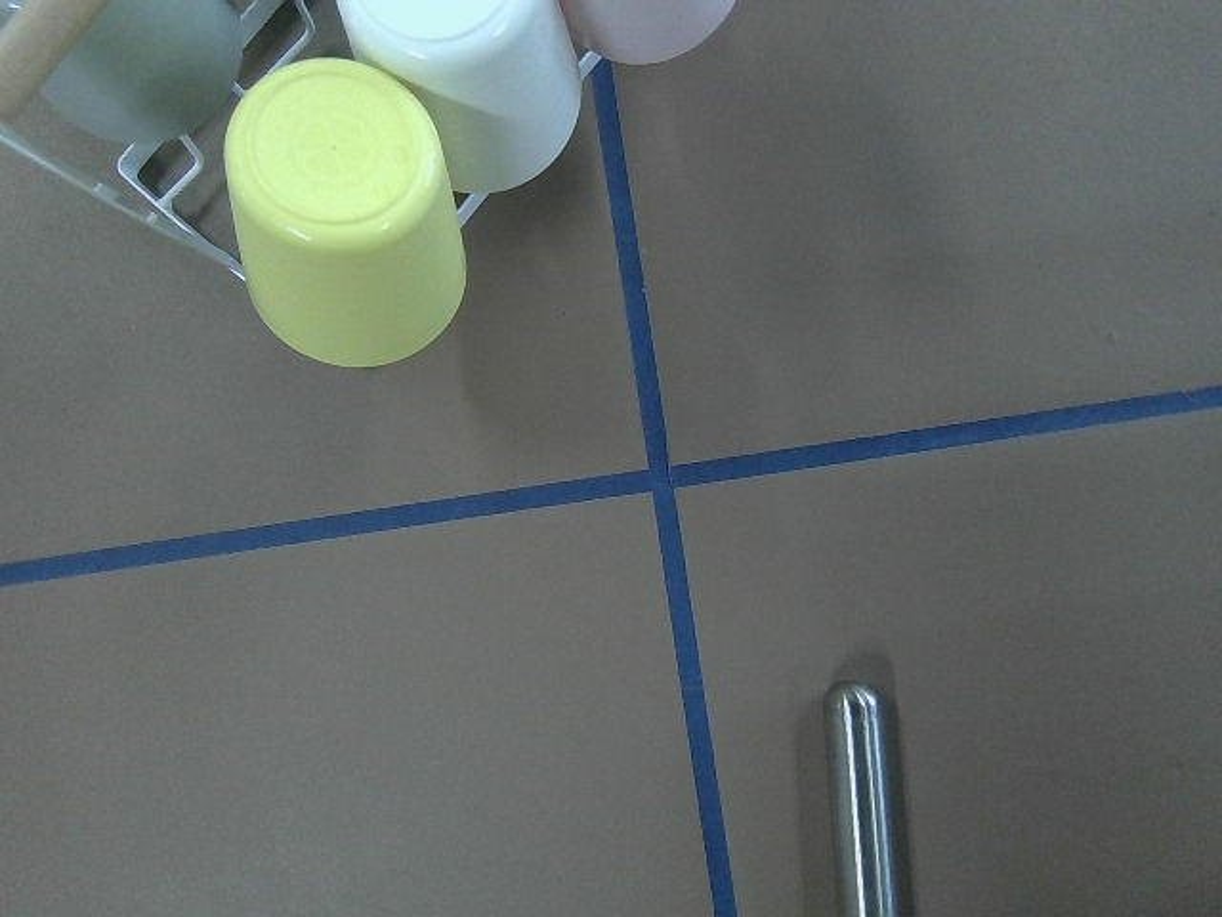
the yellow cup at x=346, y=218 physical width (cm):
6
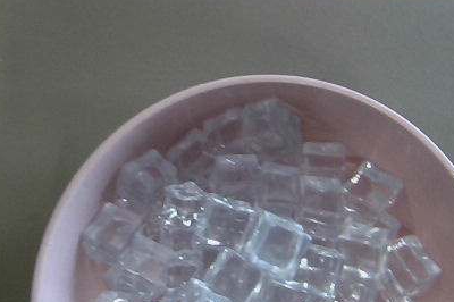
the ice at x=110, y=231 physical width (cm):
2
